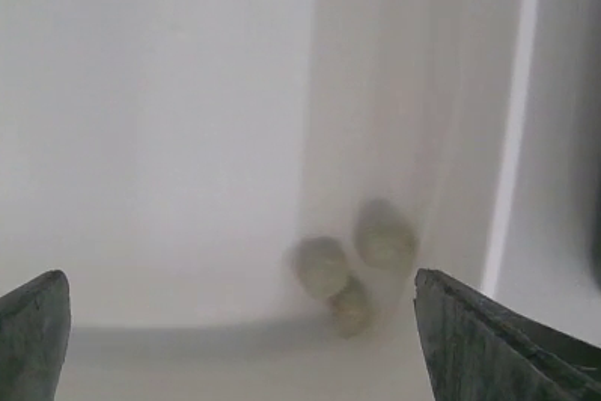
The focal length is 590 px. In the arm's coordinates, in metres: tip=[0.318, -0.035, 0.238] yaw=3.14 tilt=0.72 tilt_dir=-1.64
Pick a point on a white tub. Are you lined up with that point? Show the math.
White tub: pixel (127, 68)
Going straight down, the gripper lands at: (226, 186)
Offset right in the picture ≈ -0.057 m
Offset up in the picture ≈ 0.071 m
Picture right, in the arm's axes = (cos(yaw), sin(yaw)) = (cos(3.14), sin(3.14)) = (-1.000, 0.002)
Picture up, in the arm's axes = (-sin(yaw), cos(yaw)) = (-0.002, -1.000)
Move = offset right × picture right + offset up × picture up = -0.057 × (-1.000, 0.002) + 0.071 × (-0.002, -1.000) = (0.057, -0.071) m
New position = tip + move = (0.318, -0.035) + (0.057, -0.071) = (0.375, -0.106) m
Length of the move = √(0.057² + (-0.071)²) = 0.091 m
Lined up (within 0.02 m)? 0.091 ≥ 0.02, so no
